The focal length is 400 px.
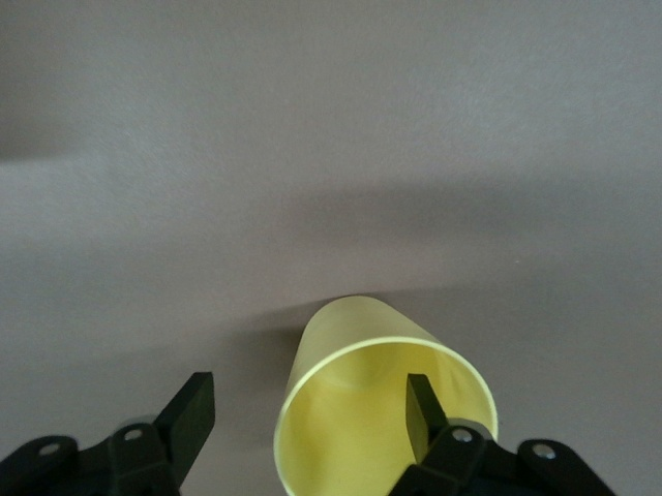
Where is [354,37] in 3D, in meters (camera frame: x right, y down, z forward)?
(0.010, -0.103, 0.191)

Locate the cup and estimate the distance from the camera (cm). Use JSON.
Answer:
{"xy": [356, 332], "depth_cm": 13.6}

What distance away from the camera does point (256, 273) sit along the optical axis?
20.5cm

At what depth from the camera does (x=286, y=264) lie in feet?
0.675

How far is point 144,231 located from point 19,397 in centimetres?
10.9

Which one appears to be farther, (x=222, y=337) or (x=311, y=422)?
(x=222, y=337)

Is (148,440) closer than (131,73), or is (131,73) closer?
(148,440)

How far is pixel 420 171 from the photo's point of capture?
204 mm

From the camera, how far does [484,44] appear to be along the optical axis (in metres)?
0.197

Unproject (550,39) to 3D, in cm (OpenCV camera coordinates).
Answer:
(10.8, -10.7, 19.9)

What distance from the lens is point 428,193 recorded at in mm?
206

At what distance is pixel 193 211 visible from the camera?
197 mm

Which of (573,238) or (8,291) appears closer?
(8,291)

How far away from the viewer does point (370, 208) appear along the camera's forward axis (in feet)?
0.673

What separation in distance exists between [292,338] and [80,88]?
0.516ft

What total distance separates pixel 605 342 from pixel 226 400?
0.714 feet

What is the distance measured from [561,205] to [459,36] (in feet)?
0.336

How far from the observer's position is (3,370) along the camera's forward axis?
20.1 centimetres
